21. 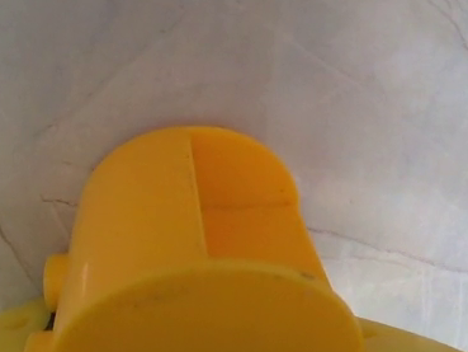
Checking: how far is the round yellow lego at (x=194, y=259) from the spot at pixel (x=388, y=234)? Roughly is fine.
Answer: 7 cm
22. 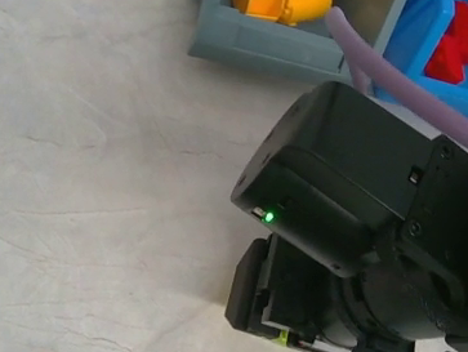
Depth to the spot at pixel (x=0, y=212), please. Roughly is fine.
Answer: 34 cm
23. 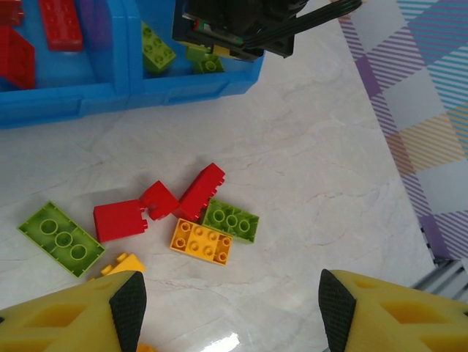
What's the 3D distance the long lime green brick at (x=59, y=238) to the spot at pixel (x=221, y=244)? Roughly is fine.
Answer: 15 cm
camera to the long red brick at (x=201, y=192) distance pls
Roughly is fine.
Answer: 30 cm
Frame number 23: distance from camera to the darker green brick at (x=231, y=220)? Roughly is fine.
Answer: 32 cm
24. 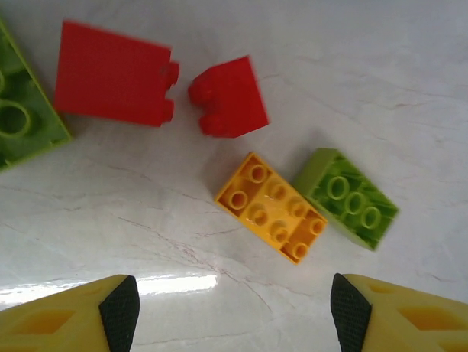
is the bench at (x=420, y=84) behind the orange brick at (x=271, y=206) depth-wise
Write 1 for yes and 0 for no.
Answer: 1
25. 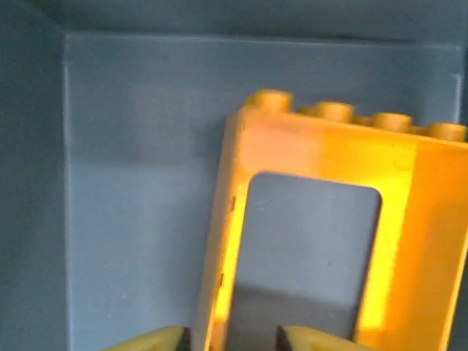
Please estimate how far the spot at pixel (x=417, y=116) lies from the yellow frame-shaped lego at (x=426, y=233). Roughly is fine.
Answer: 4 cm
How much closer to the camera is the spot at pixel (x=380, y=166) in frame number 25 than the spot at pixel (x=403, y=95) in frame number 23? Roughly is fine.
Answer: 43 cm
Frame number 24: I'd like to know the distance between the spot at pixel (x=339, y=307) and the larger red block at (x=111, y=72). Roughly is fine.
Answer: 11 cm
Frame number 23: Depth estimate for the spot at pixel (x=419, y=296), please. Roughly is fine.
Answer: 7 cm
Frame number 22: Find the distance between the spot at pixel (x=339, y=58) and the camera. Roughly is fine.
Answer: 41 cm
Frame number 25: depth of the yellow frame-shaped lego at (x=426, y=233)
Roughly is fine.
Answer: 12 cm
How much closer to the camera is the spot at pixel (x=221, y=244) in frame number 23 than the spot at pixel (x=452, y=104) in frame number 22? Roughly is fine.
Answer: 15 cm
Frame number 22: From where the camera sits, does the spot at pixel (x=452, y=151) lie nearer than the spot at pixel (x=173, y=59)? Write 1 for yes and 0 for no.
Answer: 1
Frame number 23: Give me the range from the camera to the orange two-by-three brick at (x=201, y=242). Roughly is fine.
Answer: 30 cm
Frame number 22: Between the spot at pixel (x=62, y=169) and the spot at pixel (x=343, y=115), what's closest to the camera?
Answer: the spot at pixel (x=343, y=115)
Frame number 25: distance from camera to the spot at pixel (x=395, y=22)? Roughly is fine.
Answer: 12 cm
